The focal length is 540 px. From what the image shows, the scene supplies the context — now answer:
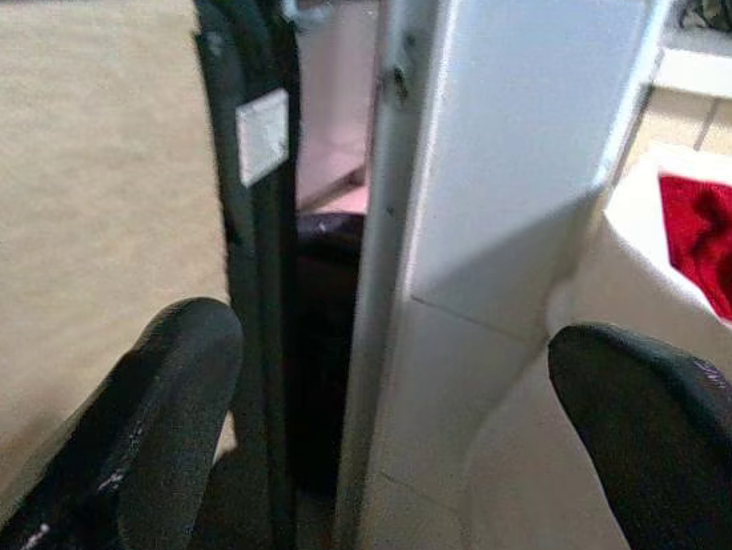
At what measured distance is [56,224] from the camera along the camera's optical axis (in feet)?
0.656

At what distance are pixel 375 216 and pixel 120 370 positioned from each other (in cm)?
43.7

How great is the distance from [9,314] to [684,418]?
0.208 metres

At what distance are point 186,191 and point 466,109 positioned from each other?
0.817 ft

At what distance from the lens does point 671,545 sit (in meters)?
0.072

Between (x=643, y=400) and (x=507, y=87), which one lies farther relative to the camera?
(x=507, y=87)

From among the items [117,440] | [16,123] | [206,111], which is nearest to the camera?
[117,440]

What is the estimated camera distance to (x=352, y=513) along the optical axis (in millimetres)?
761

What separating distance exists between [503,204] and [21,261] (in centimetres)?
35.4

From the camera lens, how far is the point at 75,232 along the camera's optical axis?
20.8cm

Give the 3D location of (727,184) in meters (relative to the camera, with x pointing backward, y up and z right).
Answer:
(-0.411, 0.068, 0.273)

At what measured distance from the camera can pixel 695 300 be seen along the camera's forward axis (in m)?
0.263

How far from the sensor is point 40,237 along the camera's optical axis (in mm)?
195

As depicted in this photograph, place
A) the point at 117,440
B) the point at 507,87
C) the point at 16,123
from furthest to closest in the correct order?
the point at 507,87 > the point at 16,123 > the point at 117,440

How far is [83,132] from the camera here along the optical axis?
0.669 ft

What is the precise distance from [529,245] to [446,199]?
0.080 metres

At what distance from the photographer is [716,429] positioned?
6.5 cm

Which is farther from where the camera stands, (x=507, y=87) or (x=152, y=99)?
(x=507, y=87)

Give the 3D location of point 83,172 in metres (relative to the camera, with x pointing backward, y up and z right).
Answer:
(-0.207, 0.040, -0.109)

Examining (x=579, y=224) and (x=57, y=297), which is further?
(x=579, y=224)

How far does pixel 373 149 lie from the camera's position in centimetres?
47.9

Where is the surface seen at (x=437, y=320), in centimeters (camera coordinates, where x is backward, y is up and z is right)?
(-53.7, -4.5, 7.0)

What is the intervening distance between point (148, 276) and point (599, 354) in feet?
0.690
